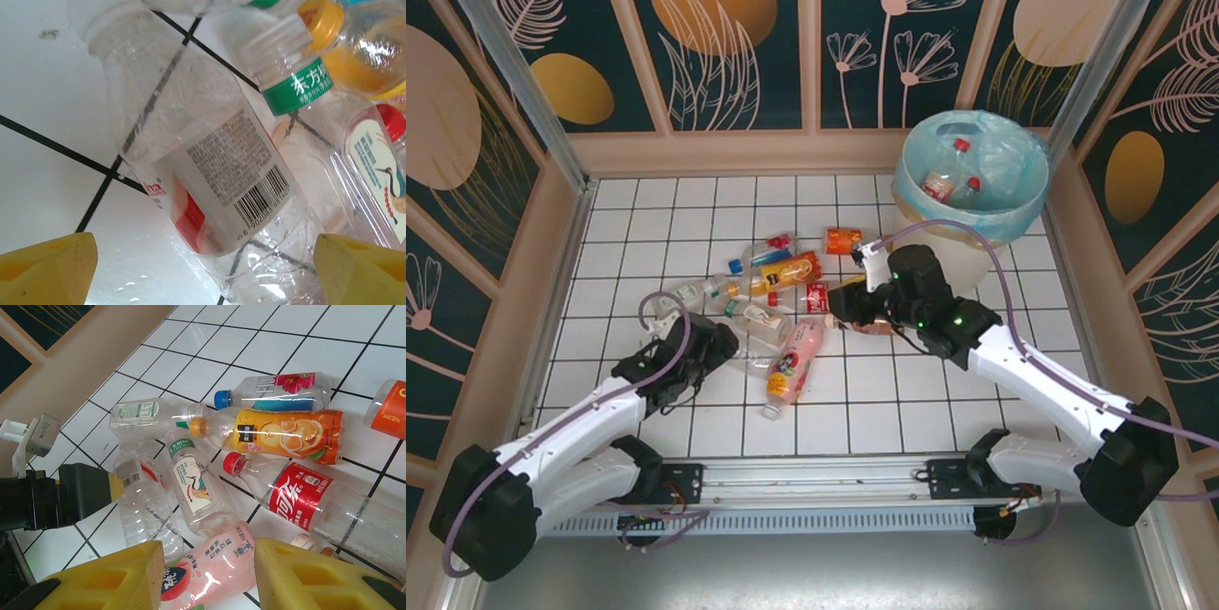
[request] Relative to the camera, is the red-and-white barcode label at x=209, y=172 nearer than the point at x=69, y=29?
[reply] yes
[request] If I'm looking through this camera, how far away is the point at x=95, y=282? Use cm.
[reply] approximately 13.4 cm
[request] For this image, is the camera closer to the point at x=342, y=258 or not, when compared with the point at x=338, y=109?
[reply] yes
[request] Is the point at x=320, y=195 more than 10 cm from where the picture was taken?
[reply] yes
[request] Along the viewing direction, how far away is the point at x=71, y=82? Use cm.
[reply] approximately 13.4 cm
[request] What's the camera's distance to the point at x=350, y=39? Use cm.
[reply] approximately 16.8 cm
